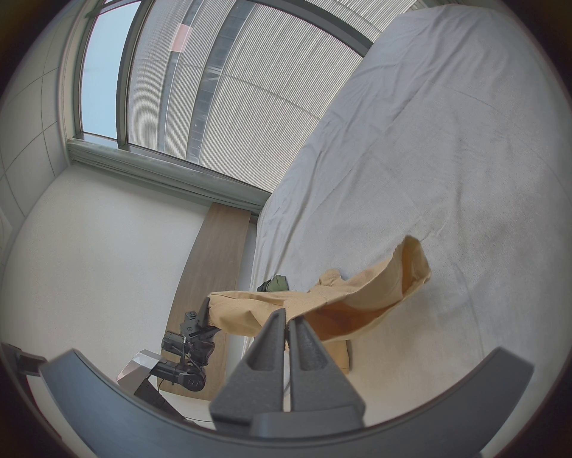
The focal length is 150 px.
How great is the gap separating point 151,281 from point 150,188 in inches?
37.37

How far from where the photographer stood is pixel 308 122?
99.2cm

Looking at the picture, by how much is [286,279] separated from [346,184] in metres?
0.427

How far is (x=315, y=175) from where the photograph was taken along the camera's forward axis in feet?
2.144

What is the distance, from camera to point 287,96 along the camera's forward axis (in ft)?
2.843

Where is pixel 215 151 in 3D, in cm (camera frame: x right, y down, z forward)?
(-60.0, -67.3, 117.3)

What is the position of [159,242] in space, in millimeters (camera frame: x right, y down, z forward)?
(-1000, 103, 1010)

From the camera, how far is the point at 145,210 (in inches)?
42.58

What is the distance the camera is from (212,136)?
1.074 meters

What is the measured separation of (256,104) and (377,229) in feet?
3.777

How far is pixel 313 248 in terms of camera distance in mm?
511

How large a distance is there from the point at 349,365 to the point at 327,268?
245 millimetres

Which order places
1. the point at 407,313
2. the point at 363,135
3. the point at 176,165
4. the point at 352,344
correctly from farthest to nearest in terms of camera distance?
the point at 176,165, the point at 363,135, the point at 352,344, the point at 407,313

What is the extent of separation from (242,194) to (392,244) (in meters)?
1.267

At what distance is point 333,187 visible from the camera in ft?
1.652

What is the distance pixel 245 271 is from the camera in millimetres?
1190

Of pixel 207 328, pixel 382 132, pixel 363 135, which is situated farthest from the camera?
pixel 363 135

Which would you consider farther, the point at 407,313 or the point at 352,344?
the point at 352,344

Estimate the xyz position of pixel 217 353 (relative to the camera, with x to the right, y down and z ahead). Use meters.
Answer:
(-0.404, 0.730, 0.715)

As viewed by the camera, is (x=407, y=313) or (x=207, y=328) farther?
(x=207, y=328)

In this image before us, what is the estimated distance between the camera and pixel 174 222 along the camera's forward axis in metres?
1.172

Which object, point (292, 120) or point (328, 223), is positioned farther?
point (292, 120)

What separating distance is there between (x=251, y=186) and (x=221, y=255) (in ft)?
2.177
